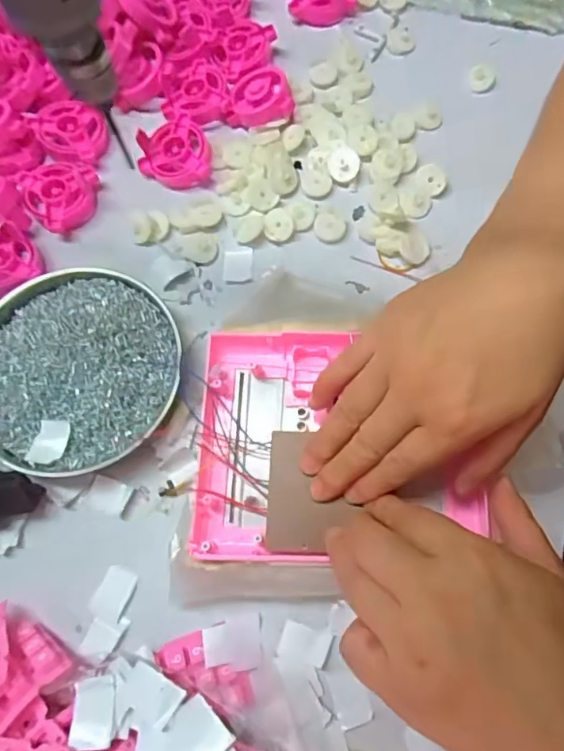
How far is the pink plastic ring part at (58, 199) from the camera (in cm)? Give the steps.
Edges: (16, 186), (101, 186)
True span ≈ 6.2 cm
Apparent span = 101 - 16 = 85 px
Focal length ≈ 510 px
Depth = focal length * true span / apparent span = 510 * 6.2 / 85 = 37.2 cm
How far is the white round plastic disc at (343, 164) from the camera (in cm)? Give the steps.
Edges: (343, 144), (343, 185)
True span ≈ 3.1 cm
Apparent span = 185 - 144 = 41 px
Depth = focal length * true span / apparent span = 510 * 3.1 / 41 = 38.6 cm
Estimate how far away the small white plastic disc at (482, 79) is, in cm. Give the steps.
Edges: (482, 63), (482, 94)
True span ≈ 2.5 cm
Apparent span = 94 - 63 = 31 px
Depth = focal length * true span / apparent span = 510 * 2.5 / 31 = 41.1 cm
